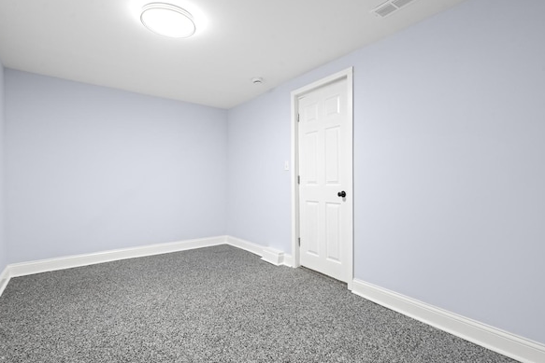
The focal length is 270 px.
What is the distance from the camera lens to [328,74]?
3093mm

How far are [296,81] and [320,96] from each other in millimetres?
465

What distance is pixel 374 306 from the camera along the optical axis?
2.43m

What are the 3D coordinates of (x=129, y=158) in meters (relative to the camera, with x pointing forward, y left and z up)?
(4.09, 2.13, 0.35)

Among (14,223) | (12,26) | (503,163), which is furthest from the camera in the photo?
(14,223)

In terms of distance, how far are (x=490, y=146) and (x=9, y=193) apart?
4854 mm

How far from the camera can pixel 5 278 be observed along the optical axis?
3.03 meters

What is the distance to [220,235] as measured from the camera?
4.97 m

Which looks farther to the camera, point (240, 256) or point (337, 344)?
point (240, 256)

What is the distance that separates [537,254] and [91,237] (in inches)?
182

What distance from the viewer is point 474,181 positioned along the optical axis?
1946 mm

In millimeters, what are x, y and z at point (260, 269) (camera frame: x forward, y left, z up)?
(3484, 152, -1115)

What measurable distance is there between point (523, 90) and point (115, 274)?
4162 mm

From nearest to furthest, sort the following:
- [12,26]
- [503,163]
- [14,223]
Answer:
[503,163] → [12,26] → [14,223]

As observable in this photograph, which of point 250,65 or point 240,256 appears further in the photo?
point 240,256

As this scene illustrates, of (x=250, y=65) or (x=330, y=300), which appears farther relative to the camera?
(x=250, y=65)

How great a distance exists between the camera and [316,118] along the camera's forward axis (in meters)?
3.31

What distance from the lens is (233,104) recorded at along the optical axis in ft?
15.5

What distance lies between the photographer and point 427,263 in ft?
7.25

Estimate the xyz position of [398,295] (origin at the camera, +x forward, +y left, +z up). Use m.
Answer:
(2.37, -1.10, -0.99)

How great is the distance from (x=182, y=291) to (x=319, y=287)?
139 cm

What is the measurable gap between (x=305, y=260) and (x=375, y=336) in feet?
5.20

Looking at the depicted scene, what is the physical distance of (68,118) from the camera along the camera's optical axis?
11.9ft
